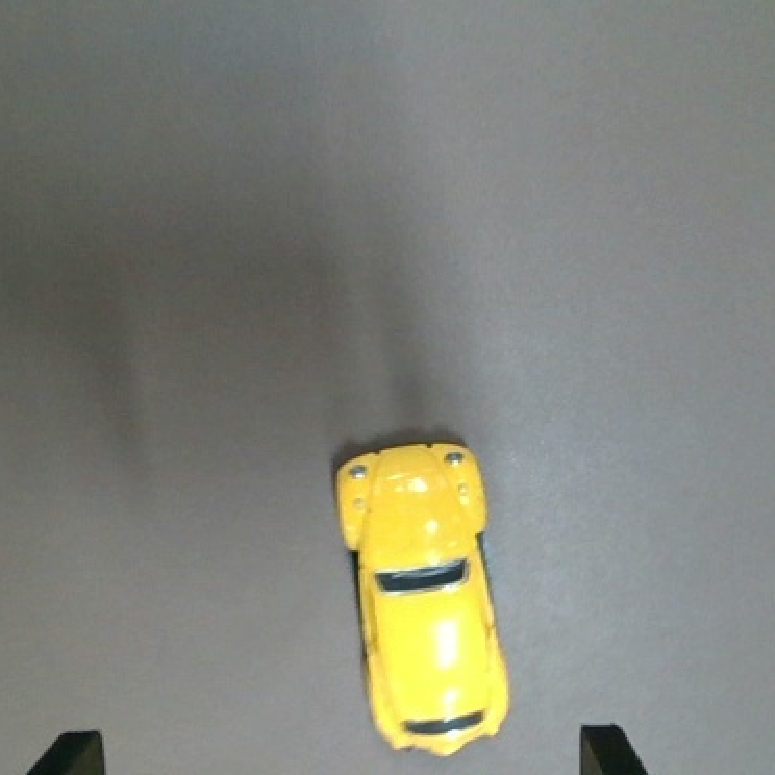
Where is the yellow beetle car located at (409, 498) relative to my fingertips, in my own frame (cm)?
right 1.4 centimetres, up 3.7 centimetres and forward 6.6 centimetres
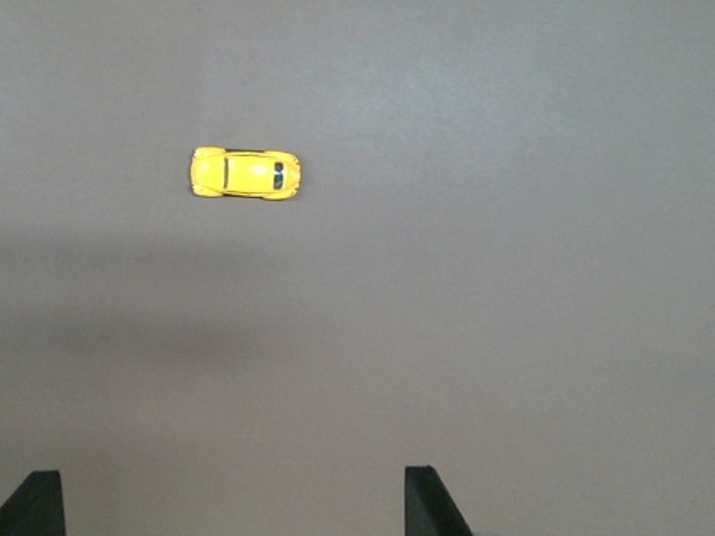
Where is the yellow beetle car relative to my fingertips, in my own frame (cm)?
left 3.4 centimetres, up 10.2 centimetres and forward 38.7 centimetres
